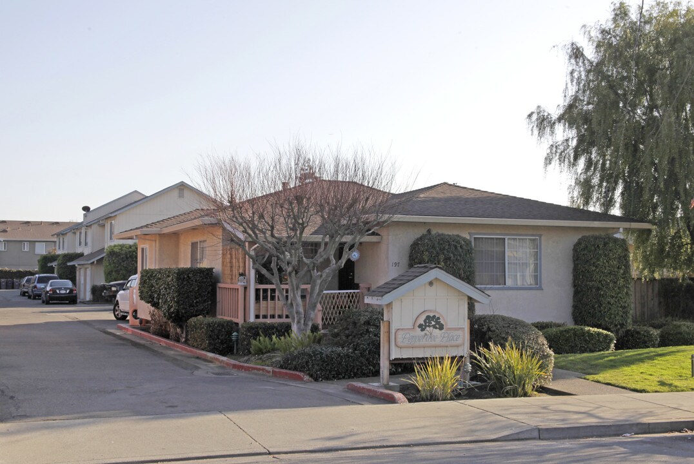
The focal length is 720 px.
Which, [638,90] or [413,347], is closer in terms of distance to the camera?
[413,347]

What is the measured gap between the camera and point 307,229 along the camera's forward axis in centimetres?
1655

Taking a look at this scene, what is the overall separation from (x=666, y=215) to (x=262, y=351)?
11.8 m

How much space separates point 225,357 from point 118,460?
8.43m

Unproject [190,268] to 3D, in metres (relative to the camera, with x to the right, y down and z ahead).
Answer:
(-4.02, 0.94, 18.50)

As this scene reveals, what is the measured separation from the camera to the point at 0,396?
1083cm

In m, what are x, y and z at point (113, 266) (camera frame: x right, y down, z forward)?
(-13.55, 2.00, 41.75)

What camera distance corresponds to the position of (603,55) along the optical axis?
2116cm

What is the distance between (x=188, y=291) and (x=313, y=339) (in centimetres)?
482

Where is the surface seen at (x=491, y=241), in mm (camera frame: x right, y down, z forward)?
(3755, 243, 18688)

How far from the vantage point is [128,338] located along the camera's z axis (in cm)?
2106

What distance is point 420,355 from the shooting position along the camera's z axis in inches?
471

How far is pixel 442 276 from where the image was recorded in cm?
1202

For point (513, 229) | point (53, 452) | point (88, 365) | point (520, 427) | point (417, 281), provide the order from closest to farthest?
1. point (53, 452)
2. point (520, 427)
3. point (417, 281)
4. point (88, 365)
5. point (513, 229)

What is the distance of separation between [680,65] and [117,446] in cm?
1745

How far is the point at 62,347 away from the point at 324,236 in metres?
7.54

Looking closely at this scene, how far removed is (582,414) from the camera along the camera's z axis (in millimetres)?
9758

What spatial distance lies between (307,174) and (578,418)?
794 cm

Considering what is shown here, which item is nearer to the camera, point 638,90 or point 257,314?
point 257,314

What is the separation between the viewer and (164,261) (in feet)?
76.3

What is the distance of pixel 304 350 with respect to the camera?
13.3 meters

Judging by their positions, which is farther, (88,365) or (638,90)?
(638,90)

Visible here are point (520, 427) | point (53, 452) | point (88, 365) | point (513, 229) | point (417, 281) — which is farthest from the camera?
point (513, 229)
